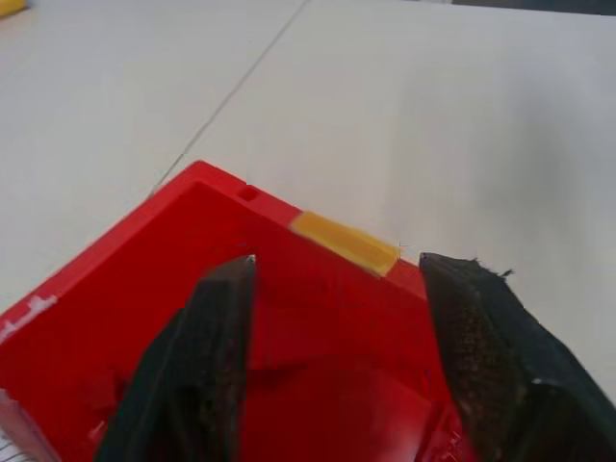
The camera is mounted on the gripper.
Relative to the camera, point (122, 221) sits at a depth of 14.3 cm.
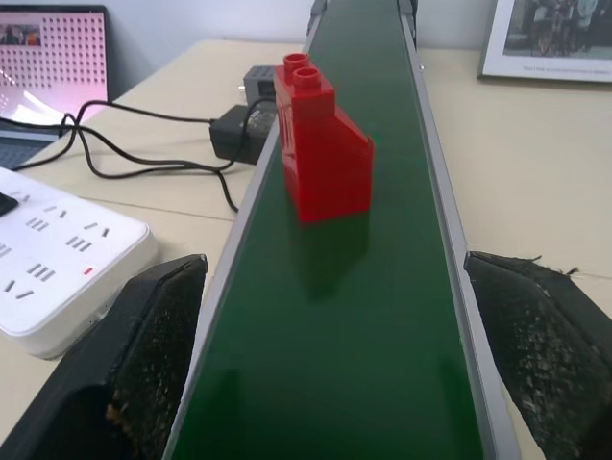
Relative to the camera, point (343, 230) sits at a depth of 16.3 cm.
